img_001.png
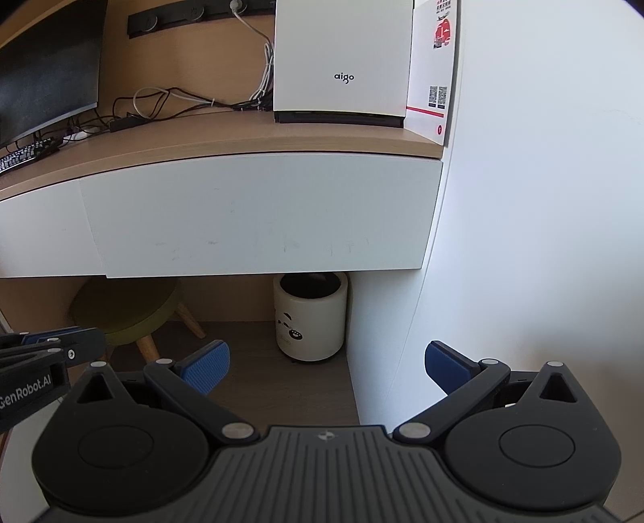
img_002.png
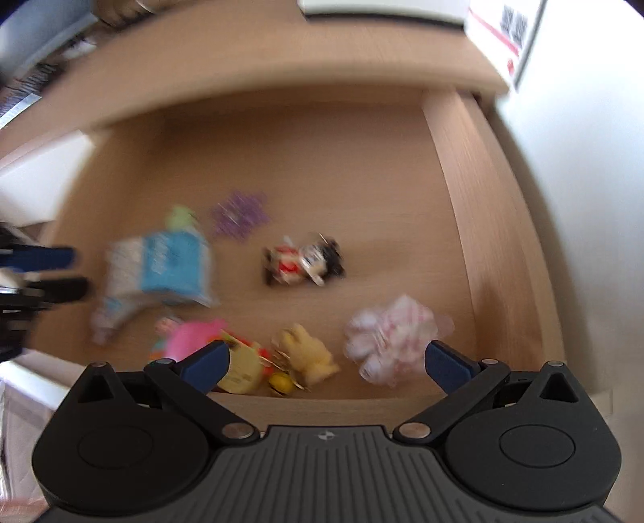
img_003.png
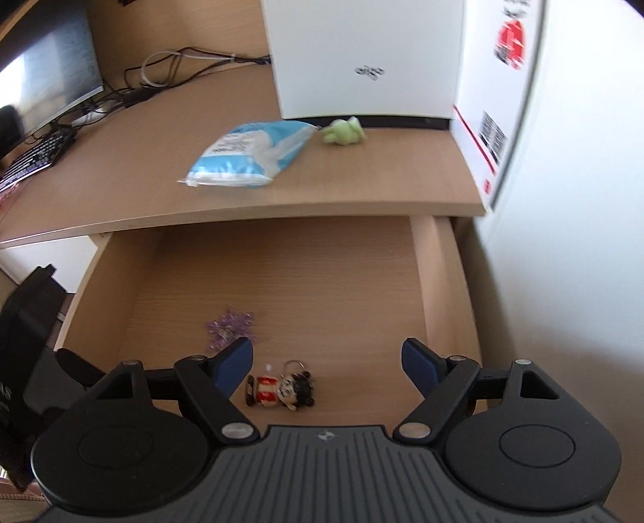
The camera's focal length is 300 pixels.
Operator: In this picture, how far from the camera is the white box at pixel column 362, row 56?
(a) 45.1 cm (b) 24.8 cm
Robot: (b)
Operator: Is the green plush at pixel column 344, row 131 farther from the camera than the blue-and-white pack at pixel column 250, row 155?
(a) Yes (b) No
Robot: (a)
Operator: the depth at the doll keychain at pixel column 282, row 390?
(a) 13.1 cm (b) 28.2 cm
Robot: (b)
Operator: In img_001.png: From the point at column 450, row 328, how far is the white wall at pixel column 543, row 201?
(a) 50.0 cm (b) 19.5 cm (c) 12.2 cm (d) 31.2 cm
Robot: (b)
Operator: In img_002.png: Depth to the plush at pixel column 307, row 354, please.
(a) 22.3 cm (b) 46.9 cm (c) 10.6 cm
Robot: (a)
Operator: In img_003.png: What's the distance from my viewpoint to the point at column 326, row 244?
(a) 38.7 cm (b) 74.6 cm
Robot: (a)
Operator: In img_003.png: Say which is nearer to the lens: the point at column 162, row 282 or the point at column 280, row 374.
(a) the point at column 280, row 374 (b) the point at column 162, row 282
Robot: (a)
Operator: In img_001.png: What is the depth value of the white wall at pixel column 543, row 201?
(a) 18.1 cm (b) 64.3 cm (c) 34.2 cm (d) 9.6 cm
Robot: (a)
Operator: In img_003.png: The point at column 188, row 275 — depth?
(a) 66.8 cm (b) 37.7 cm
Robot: (b)
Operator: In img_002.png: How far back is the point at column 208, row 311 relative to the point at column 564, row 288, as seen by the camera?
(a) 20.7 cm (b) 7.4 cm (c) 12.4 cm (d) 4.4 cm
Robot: (b)
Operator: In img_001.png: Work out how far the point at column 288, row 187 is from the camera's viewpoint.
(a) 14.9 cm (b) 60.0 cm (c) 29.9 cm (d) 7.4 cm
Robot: (c)
